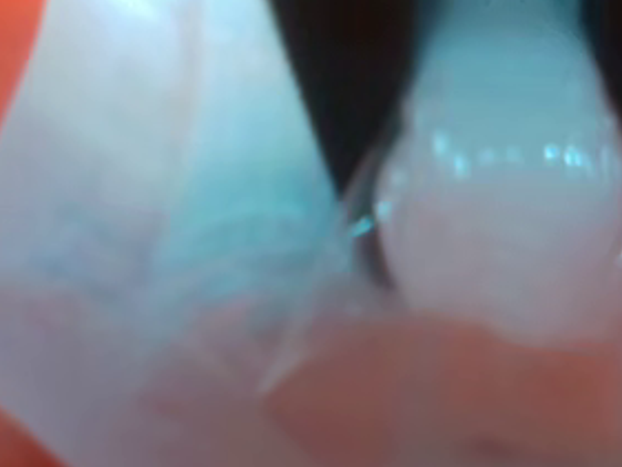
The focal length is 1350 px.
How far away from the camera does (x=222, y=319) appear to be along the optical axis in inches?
4.23

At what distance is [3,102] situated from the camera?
5.12 inches

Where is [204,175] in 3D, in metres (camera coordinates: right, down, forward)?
(-0.009, -0.005, 0.115)

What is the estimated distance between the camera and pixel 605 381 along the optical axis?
3.89 inches

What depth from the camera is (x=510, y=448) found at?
3.89 inches

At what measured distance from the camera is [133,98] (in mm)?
120

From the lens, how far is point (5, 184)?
120mm

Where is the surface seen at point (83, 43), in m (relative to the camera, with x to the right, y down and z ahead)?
(-0.020, -0.017, 0.125)

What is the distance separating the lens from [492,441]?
9.9 centimetres

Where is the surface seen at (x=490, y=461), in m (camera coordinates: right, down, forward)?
(0.013, 0.017, 0.099)

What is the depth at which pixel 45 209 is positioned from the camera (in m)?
0.12

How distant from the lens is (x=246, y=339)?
0.11m
